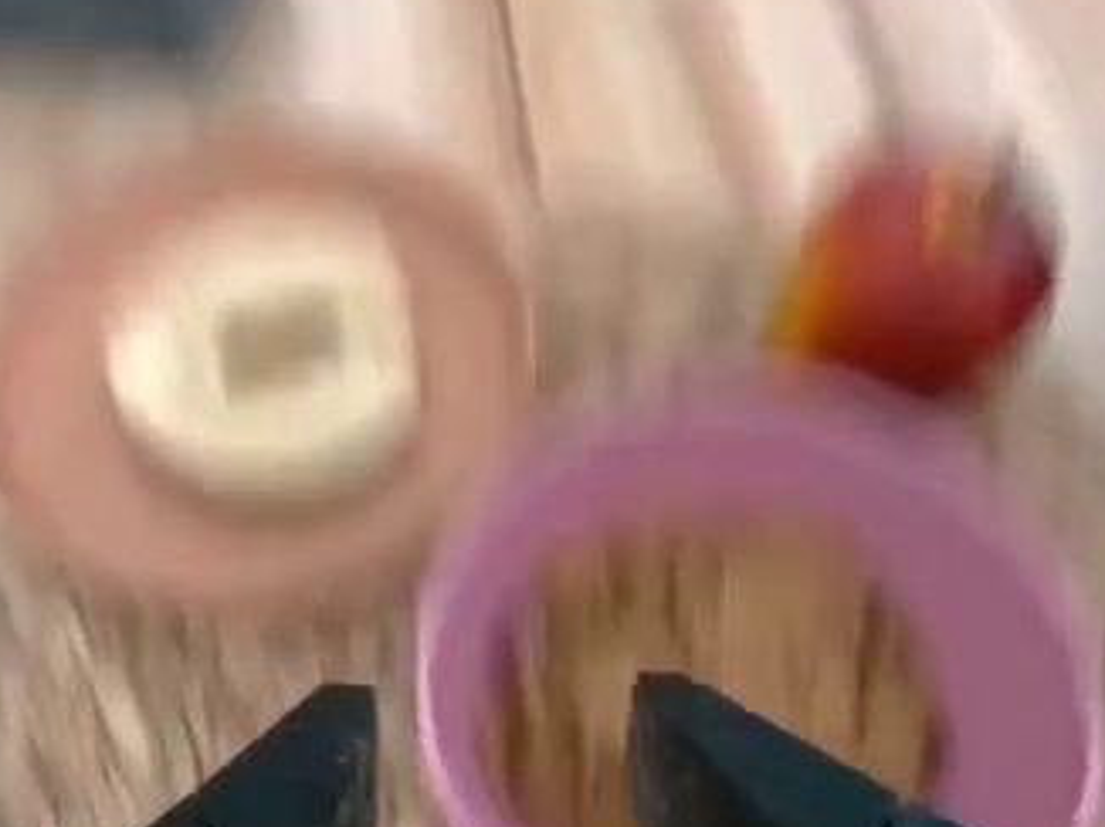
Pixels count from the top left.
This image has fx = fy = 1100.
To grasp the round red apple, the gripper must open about 0.06 metres.
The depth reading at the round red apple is 0.29 metres.
